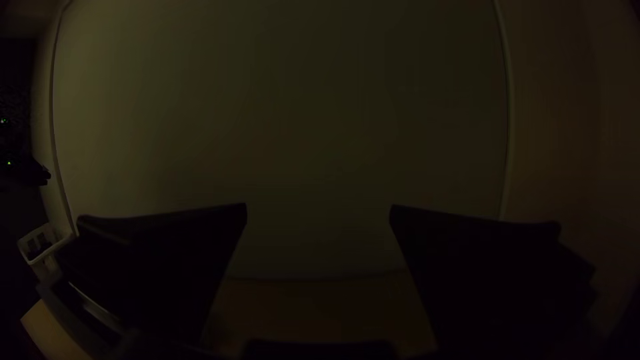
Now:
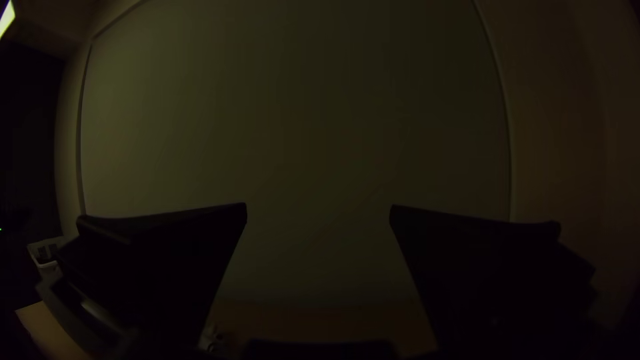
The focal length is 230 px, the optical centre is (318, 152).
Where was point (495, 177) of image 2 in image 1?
[492, 148]
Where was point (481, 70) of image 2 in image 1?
[484, 32]
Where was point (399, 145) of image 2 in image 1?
[391, 105]
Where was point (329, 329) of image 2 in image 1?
[313, 309]
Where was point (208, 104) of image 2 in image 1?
[174, 63]
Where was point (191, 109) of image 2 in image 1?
[156, 70]
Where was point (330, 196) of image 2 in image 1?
[311, 162]
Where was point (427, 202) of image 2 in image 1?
[420, 171]
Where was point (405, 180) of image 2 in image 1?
[397, 145]
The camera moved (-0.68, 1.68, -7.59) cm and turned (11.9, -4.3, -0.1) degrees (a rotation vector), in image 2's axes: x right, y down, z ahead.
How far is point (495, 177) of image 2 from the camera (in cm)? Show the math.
Same point in image 1: (492, 148)
Lens distortion: too large to triangulate
Depth by eye ≈ 53.7 cm
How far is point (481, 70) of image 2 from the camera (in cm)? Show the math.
Same point in image 1: (484, 32)
Lens distortion: too large to triangulate
Depth by eye ≈ 55.5 cm
